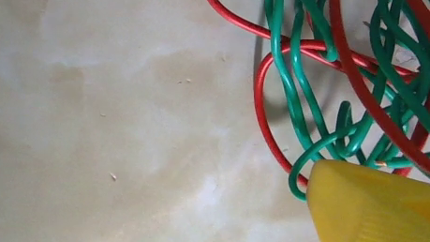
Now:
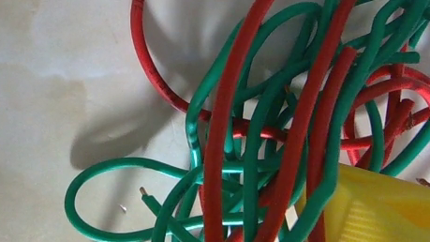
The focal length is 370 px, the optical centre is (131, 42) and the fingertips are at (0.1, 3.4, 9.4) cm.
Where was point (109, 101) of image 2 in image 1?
[102, 86]
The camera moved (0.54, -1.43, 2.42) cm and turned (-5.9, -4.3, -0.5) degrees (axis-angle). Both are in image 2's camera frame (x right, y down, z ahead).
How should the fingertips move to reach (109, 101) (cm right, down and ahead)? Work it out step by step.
Same point in image 1: (102, 86)
Lens distortion: small
Without the rotation = (102, 86) rotated by (5.9, 4.3, 0.5) degrees = (130, 47)
Shift in y = 47 − 101 = -54 px
Pixels from centre = 47 − 42 = 5 px
Depth = (focal length × move down − pixels from centre × move ahead) ÷ shift = (370 × (-1.43) − 5 × 2.42) ÷ (-54) = (-529.1 − 12.1) ÷ (-54) = -541.2 ÷ (-54) = 10.0 cm
Right of the camera = (x − centre x) × depth ÷ focal length = (109 − 131) × 10.0 ÷ 370 = -0.6 cm
Down from the camera = (y − centre y) × depth ÷ focal length = (101 − 42) × 10.0 ÷ 370 = 1.6 cm
Offset = (right, down, depth) − fingertips = (-0.6, 1.6, 10.0) − (0.1, 3.4, 9.4) = (-0.7, -1.8, 0.6) cm
If I closed now, would that point be between the fingertips? maybe
